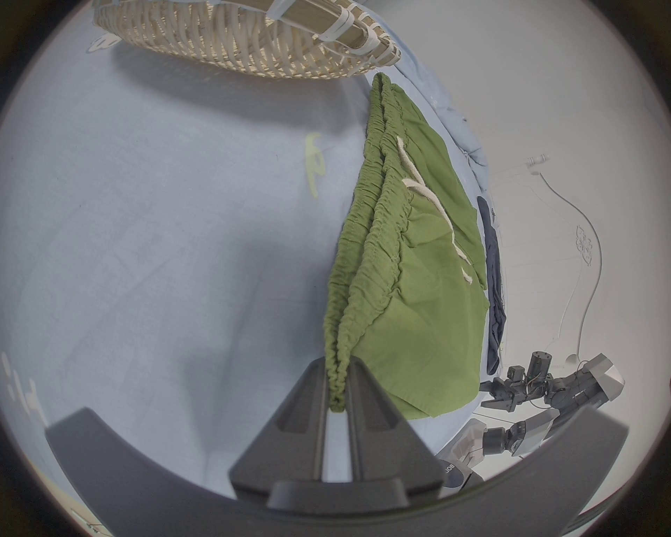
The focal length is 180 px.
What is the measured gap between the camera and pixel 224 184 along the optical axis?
0.252 feet

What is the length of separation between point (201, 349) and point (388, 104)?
0.27 m

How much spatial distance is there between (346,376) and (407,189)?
0.442 feet

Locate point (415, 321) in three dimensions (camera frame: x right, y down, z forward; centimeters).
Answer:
(5.5, 3.7, 11.7)

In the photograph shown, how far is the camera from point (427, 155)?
0.545 ft

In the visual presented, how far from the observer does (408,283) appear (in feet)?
0.37

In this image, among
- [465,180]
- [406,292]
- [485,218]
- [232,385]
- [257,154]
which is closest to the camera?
[232,385]

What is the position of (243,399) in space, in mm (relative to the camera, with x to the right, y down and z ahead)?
(-44, 62, 68)

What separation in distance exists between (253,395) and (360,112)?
0.25 meters

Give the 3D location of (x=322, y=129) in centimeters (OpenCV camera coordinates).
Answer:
(-1.1, -10.9, 12.1)

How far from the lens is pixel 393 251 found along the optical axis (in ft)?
0.36

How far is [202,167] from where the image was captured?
70 mm

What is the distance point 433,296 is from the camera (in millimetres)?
130

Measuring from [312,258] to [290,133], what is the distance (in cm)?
8.8

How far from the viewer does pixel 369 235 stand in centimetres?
10.4

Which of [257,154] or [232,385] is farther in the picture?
[257,154]

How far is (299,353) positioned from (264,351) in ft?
0.06

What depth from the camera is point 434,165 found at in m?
0.17

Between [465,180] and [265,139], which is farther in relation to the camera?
[465,180]

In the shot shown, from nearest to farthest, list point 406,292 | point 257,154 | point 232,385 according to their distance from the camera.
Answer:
point 232,385
point 257,154
point 406,292

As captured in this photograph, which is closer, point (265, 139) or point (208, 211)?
point (208, 211)

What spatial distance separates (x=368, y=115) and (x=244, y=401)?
267mm

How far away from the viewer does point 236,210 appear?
80 millimetres
